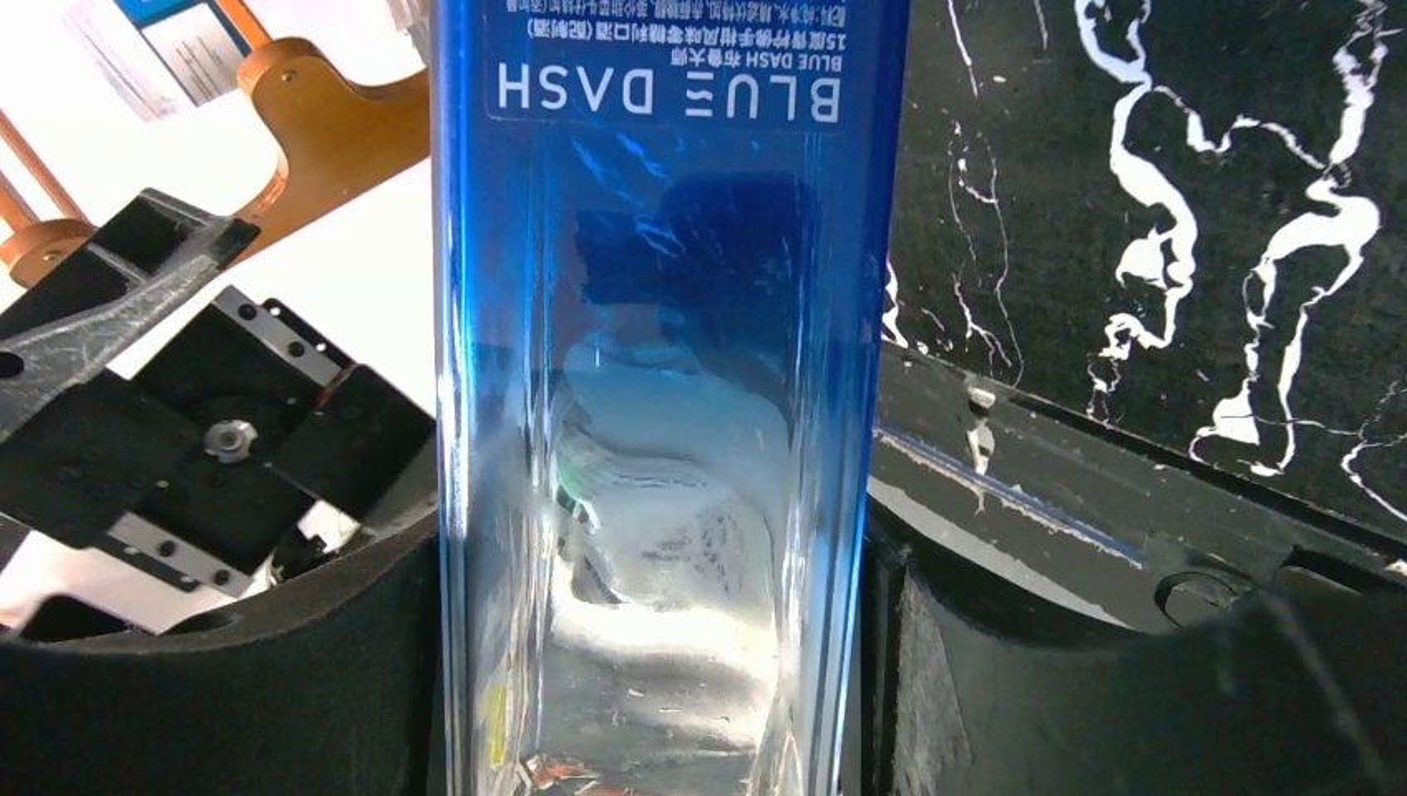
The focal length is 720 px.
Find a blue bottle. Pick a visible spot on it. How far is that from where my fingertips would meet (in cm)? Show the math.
Where the fingertips would meet: at (666, 490), depth ~ 14.9 cm
Blue bottle: at (666, 131), depth ~ 8.4 cm
Ahead = object depth - fingertip depth = 8.4 - 14.9 = -6.5 cm
Right of the fingertips ~ 0.3 cm
Down from the fingertips ~ -5.0 cm
Total distance = sqrt(ahead**2 + right**2 + down**2) = sqrt((-6.5)**2 + 0.3**2 + (-5.0)**2) = 8.2 cm
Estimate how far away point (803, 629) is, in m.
0.10
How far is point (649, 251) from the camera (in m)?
0.09
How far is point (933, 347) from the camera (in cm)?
33.8
